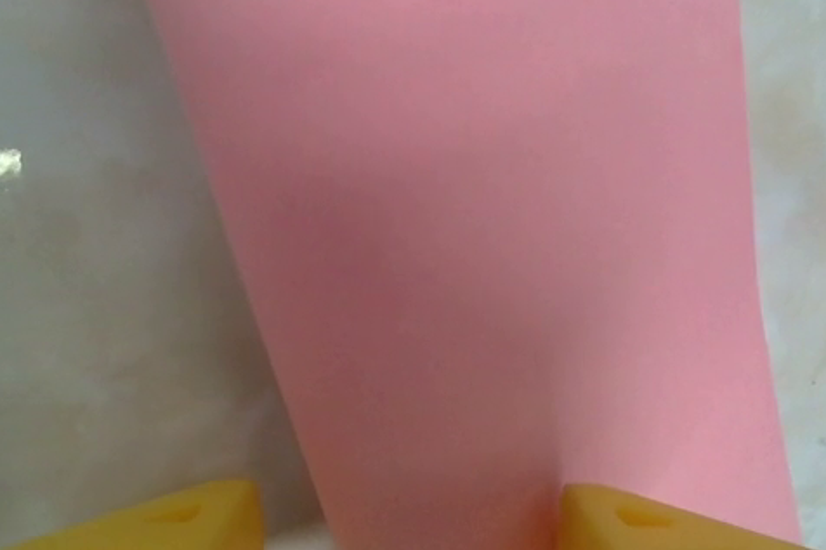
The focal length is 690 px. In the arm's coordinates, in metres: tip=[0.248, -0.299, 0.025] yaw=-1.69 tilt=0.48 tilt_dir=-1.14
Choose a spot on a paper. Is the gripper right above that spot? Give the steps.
Paper: at (457, 58)
Spot straight below the gripper: (400, 500)
Gap right in the picture ≈ 0.007 m
Gap up in the picture ≈ 0.060 m
Picture right, in the arm's axes = (cos(yaw), sin(yaw)) = (cos(-1.69), sin(-1.69)) = (-0.119, -0.993)
Picture up, in the arm's axes = (-sin(yaw), cos(yaw)) = (0.993, -0.119)
Move = gap right × picture right + gap up × picture up = 0.007 × (-0.119, -0.993) + 0.060 × (0.993, -0.119) = (0.059, -0.014) m
Target = tip + move = (0.248, -0.299) + (0.059, -0.014) = (0.307, -0.313) m
Distance to move = √(0.059² + (-0.014)²) = 0.061 m
Lined up (within 0.02 m)? 0.061 ≥ 0.02, so no
